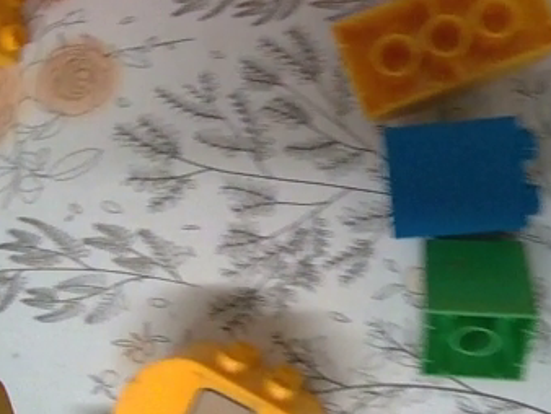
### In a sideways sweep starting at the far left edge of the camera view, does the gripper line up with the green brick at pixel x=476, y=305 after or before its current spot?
after

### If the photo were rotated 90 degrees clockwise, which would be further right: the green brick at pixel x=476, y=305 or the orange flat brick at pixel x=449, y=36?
the orange flat brick

